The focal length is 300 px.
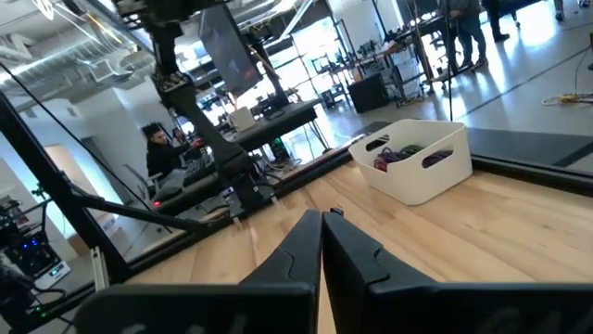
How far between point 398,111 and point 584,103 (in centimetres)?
217.5

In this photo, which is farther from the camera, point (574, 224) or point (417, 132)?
point (417, 132)

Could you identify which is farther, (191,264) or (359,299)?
(191,264)

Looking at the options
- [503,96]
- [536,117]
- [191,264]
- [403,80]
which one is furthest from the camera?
[403,80]

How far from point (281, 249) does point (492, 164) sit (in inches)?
18.99

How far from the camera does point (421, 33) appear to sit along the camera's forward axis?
4188mm

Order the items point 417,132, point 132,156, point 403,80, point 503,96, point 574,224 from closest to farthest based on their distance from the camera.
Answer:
point 574,224
point 417,132
point 503,96
point 403,80
point 132,156

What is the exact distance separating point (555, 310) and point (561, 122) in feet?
9.289

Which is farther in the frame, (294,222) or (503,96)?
(503,96)

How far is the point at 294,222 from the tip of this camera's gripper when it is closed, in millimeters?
506

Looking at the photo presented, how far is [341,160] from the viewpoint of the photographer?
0.799 m

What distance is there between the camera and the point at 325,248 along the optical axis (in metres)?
0.087

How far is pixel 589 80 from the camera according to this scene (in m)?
2.522

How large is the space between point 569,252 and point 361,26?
5220 millimetres

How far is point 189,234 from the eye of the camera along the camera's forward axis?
768 millimetres

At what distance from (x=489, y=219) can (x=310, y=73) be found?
507.6 centimetres

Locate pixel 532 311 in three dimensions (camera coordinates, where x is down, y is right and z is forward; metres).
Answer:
(0.017, 0.028, 0.035)

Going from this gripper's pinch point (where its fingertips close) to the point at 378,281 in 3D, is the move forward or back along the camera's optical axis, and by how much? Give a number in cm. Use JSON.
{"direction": "back", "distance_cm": 5.1}

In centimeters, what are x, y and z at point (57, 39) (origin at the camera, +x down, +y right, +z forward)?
(-164.1, -299.9, 376.7)

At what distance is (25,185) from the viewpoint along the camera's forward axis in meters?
4.223

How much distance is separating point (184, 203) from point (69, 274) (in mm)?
4225

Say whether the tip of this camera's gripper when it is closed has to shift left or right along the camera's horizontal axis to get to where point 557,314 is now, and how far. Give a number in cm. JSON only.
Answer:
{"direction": "right", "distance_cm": 2.1}

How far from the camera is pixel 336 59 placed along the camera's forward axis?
5056mm

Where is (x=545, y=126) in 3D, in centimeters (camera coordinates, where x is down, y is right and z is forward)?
(-30.7, 183.8, 216.6)

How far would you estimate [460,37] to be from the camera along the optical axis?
4246mm

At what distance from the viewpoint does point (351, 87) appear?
5099 millimetres

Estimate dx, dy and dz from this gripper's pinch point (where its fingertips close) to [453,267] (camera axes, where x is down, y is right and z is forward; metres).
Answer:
(0.091, 0.166, 0.219)
